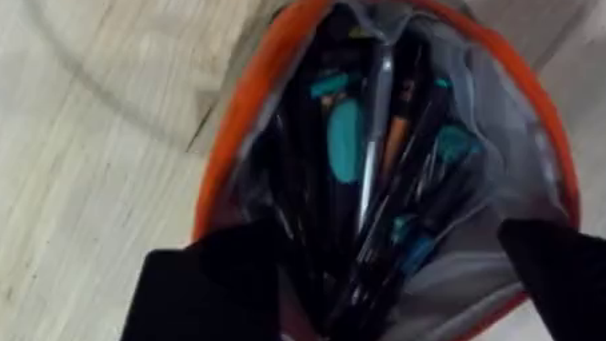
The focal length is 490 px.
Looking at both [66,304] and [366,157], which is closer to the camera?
[366,157]

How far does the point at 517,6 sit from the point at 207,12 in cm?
15.0

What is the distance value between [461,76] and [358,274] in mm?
104

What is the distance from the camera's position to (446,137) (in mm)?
228

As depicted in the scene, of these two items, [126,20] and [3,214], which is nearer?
[126,20]

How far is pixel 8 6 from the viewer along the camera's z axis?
9.21 inches

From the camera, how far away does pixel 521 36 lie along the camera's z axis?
25.2cm

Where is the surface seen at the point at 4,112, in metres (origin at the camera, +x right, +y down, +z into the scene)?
(-0.160, -0.031, 0.256)

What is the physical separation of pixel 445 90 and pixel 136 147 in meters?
0.163

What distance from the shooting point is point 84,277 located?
0.990 ft

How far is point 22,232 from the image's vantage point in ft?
0.940

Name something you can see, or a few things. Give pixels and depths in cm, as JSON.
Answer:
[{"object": "pens", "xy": [369, 182], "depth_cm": 23.9}]

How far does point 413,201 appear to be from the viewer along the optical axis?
23.8 centimetres

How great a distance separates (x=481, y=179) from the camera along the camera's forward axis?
216 millimetres

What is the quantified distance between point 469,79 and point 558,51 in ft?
0.251

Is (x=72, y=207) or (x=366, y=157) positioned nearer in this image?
(x=366, y=157)

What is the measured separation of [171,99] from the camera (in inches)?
10.10

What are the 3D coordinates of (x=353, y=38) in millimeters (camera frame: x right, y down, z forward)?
(23, -61, 230)
